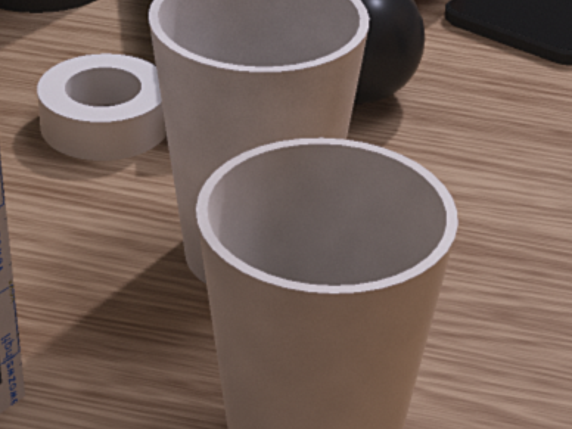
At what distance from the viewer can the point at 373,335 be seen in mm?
389

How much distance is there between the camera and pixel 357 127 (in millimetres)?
622

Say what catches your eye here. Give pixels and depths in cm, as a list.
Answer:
- cup (317, 342): 38.8 cm

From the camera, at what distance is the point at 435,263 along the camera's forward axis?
1.268 feet

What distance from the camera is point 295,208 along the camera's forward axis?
0.441 metres

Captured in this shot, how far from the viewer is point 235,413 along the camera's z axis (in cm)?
42.9

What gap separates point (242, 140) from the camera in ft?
1.569

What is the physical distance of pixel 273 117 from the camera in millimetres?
472
